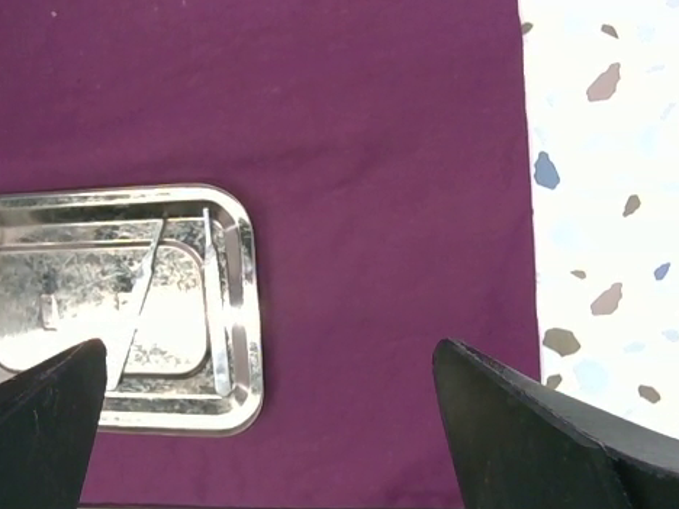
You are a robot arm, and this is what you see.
1. Going 10 cm along the direction the fingers point: short of the cloth at pixel (325, 73) still?
Yep
2. Is the tray at pixel (28, 276) less than 20 cm from the gripper's fingertips?
Nope
3. Based on this wrist cam shot, is the cloth at pixel (325, 73) left of where the TCP is now?
Nope
4. What's the approach-axis offset to the thin silver instrument at pixel (122, 344) from the fingertips, in cm?
The thin silver instrument at pixel (122, 344) is 13.5 cm ahead.
